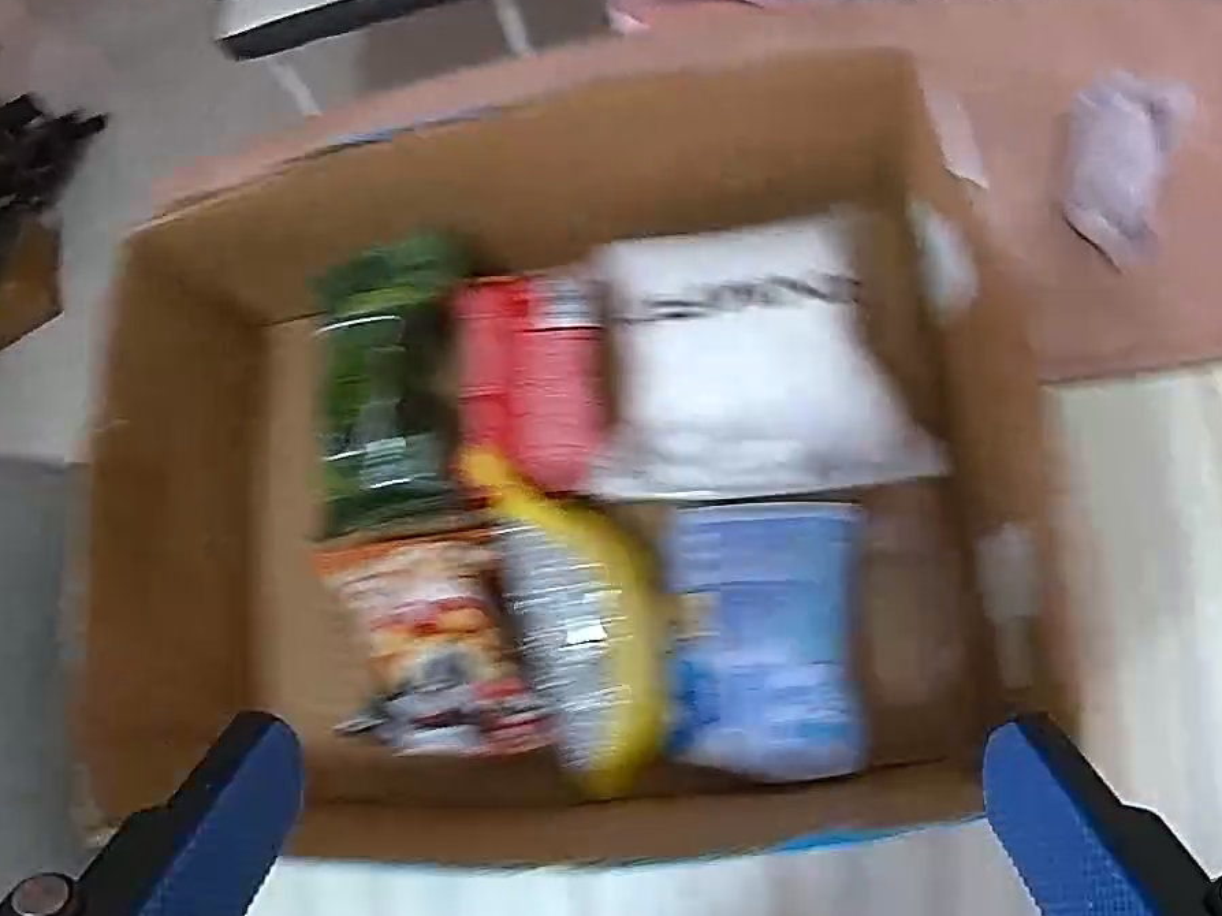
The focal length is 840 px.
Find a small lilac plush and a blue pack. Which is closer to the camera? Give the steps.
Small lilac plush: pixel (1117, 167), depth: about 30.2 cm
Blue pack: pixel (762, 637), depth: about 27.1 cm
Compare the depths: 27.1 < 30.2
Answer: blue pack
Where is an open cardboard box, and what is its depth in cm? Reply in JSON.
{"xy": [196, 501], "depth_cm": 33.8}
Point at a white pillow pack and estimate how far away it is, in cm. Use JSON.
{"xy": [744, 352], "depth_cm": 28.3}
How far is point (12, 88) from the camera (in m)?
1.686
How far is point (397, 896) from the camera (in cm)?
31.6
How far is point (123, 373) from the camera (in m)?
0.300
